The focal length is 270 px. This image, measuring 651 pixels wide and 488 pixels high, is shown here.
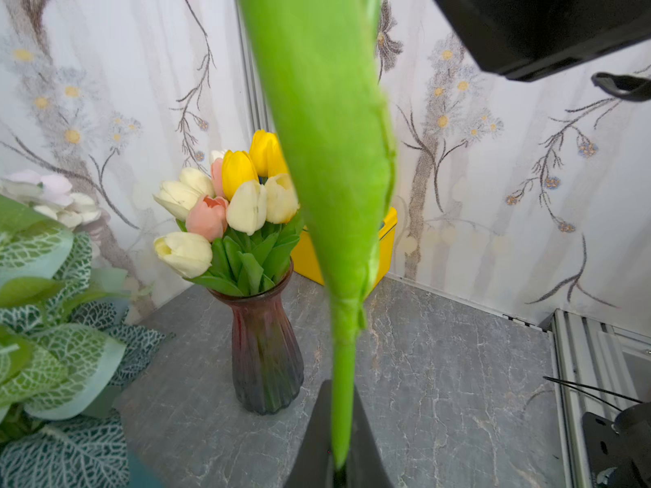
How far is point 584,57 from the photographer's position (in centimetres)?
9.3

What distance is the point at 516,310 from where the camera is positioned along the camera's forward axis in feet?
1.924

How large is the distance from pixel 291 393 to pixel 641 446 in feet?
1.230

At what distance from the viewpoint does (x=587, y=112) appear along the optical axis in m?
0.398

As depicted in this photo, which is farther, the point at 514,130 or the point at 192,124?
the point at 192,124

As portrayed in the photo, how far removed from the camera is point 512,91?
1.423 feet

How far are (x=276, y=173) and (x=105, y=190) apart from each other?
41.6cm

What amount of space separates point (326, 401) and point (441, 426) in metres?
0.388

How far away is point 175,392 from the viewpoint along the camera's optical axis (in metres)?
0.423

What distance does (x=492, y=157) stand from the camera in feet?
1.606

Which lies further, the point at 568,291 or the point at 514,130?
the point at 568,291

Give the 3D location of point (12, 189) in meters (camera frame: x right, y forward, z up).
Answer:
(-0.208, 0.189, 0.034)

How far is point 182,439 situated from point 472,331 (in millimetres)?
495

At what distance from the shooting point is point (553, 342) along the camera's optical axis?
488 mm

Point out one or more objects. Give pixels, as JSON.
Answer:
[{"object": "green stem", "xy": [344, 337]}]

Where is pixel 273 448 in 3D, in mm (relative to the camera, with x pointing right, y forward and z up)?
(-67, 360, -249)

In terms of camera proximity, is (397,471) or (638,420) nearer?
(638,420)

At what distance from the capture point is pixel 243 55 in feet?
2.068
